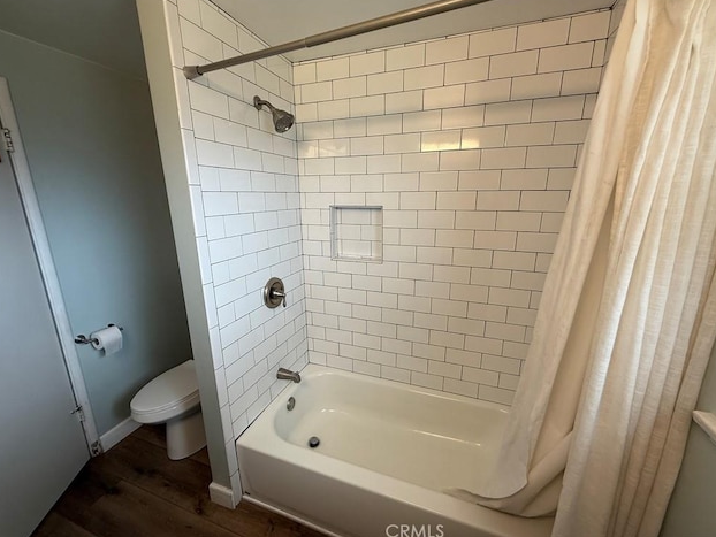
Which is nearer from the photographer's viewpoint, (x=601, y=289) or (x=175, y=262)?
(x=601, y=289)

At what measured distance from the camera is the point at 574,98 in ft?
4.04

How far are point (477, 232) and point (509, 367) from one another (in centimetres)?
76

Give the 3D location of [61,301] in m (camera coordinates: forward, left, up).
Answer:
(1.51, 1.53, -0.17)

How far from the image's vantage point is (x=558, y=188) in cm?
131

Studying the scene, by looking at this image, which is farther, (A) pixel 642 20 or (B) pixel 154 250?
(B) pixel 154 250

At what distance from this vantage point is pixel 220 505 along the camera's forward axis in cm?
148

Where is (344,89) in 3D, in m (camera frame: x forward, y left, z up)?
(1.54, 0.07, 0.96)

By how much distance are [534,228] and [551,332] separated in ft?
2.22

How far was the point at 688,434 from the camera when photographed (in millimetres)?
787

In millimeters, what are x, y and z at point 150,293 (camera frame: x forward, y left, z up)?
(2005, 1427, -173)

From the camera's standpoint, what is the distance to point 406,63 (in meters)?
1.41

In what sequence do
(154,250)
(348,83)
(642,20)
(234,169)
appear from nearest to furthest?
(642,20)
(234,169)
(348,83)
(154,250)

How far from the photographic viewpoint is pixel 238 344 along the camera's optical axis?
1381 millimetres

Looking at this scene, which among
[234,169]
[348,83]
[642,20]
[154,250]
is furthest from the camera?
[154,250]

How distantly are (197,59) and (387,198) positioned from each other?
1003 mm

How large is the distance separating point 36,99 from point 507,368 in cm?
270

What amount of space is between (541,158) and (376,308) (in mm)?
1141

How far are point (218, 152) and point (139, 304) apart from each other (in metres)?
1.36

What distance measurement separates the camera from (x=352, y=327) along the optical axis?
1.87m

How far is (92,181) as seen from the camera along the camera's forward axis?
1.62m

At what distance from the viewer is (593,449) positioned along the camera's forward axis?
84cm

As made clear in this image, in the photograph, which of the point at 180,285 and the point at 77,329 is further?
the point at 180,285
